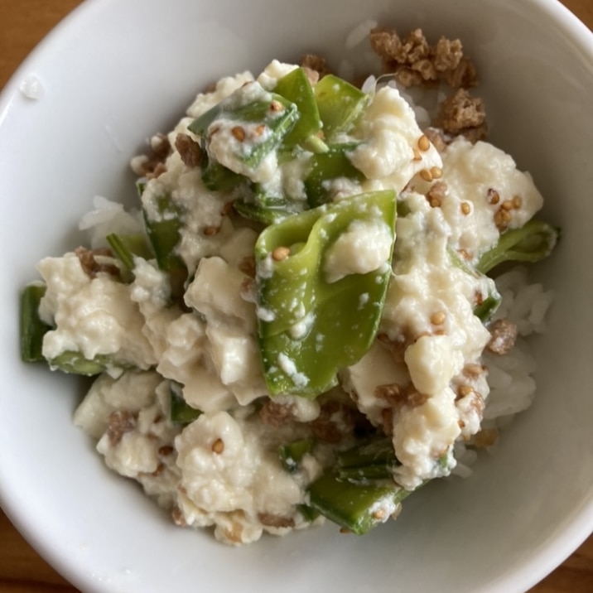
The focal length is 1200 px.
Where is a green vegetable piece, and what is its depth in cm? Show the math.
Location: (315, 300)
Endpoints: (290, 392), (344, 199)
Size in the image = sqrt((344 - 290)^2 + (392 - 199)^2) = 200 px
Physical size ≈ 3.7 cm
Depth = focal length * physical size / size in the image = 1200 * 3.7 / 200 = 22.2 cm
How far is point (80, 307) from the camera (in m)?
0.24
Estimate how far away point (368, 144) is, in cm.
22.5
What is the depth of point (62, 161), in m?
0.25
